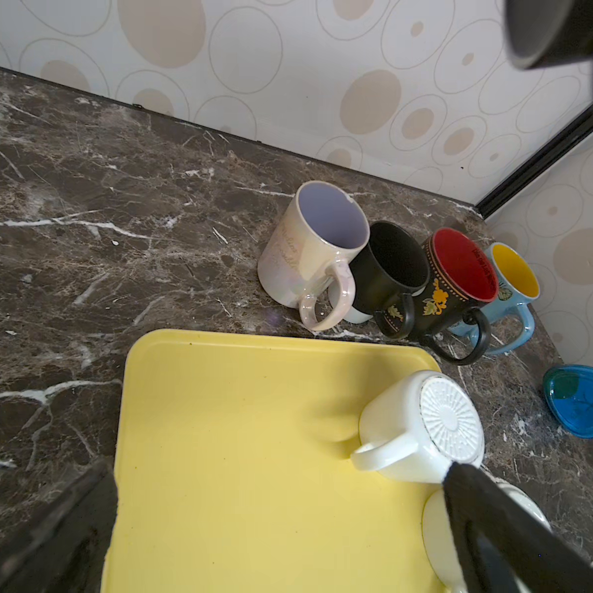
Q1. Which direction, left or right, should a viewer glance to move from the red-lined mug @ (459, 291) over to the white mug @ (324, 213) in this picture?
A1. Left

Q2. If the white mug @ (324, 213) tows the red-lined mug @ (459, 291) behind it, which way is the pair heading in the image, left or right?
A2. Left

